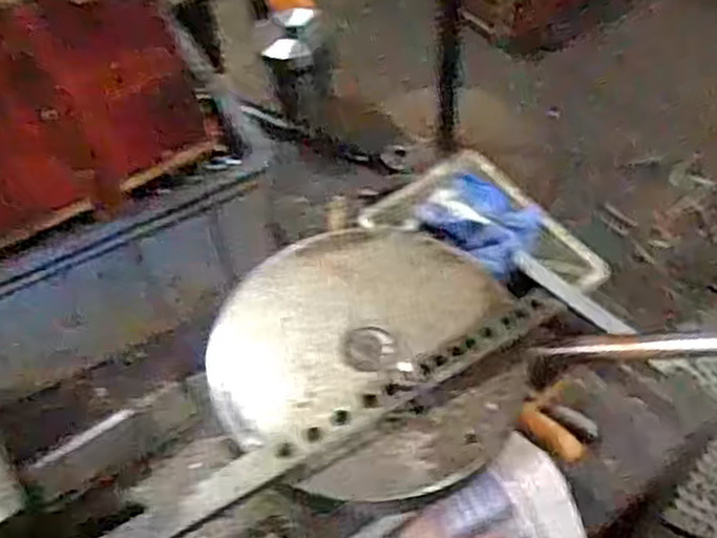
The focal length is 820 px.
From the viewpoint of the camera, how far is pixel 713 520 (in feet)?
4.101

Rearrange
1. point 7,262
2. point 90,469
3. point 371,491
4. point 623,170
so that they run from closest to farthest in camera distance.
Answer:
point 371,491 < point 90,469 < point 7,262 < point 623,170

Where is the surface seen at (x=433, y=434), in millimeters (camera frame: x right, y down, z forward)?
(42, 93, 454)

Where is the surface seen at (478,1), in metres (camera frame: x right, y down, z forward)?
(0.291, -0.648, 2.008)

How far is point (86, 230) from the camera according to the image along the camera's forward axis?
23.33 inches

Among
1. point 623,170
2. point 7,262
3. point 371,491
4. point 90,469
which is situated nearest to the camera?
point 371,491

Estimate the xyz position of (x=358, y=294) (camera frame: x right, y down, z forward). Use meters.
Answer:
(0.000, 0.017, 0.524)

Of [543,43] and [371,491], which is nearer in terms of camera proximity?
[371,491]

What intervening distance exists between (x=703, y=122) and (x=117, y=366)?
177.9cm

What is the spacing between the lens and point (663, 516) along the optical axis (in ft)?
4.132

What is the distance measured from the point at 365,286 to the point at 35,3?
25.8 centimetres

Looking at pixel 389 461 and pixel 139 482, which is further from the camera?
pixel 139 482

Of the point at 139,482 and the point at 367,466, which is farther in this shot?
the point at 139,482

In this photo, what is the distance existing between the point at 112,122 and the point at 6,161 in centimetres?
7.2

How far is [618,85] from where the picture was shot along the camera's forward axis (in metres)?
1.909

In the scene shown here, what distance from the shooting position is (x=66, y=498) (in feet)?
1.546

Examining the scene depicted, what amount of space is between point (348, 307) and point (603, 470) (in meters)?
0.914

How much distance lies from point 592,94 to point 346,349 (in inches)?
64.31

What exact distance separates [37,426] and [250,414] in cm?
26.1

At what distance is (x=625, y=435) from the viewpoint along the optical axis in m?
1.314

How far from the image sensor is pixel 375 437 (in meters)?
0.455

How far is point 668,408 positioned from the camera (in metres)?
1.335

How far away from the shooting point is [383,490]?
1.435 ft
